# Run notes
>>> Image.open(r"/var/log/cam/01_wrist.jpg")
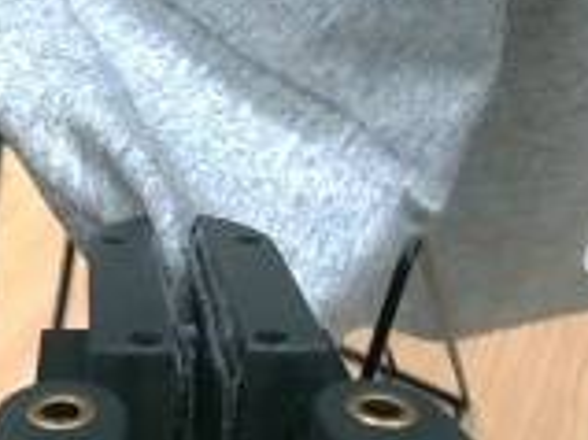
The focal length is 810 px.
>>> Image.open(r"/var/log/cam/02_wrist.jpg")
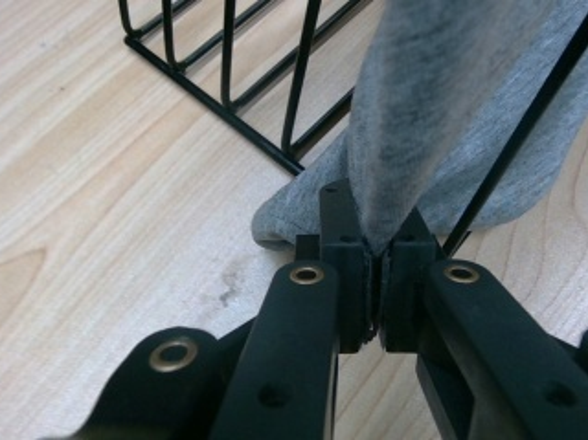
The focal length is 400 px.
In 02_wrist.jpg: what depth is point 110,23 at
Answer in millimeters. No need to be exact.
~188 millimetres.
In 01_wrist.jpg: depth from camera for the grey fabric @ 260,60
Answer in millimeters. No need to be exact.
~167 millimetres.
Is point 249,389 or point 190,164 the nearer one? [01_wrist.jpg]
Point 249,389.
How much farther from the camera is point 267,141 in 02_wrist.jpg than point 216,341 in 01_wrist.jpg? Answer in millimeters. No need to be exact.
53 millimetres.
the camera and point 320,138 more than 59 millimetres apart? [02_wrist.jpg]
Yes.
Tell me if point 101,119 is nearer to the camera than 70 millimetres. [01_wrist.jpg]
No.
